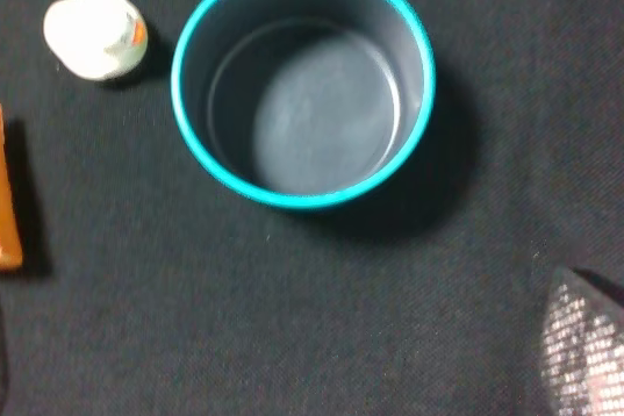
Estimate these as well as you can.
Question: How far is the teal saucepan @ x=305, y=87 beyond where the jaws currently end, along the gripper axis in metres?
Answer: 0.241 meters

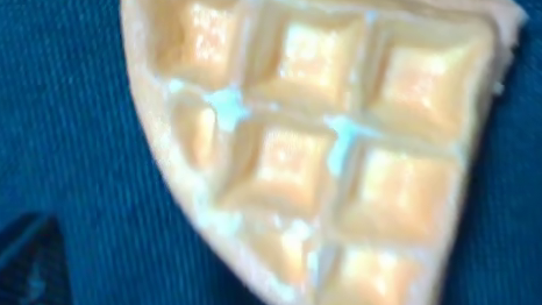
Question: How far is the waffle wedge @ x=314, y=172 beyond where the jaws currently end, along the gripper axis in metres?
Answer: 0.024 meters

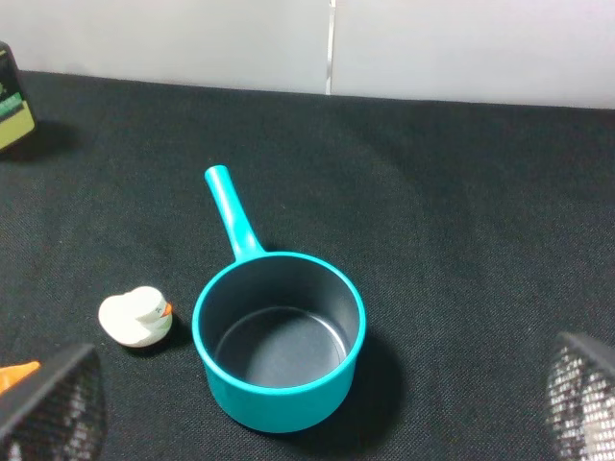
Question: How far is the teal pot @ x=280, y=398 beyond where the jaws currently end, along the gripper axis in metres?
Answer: 0.178 meters

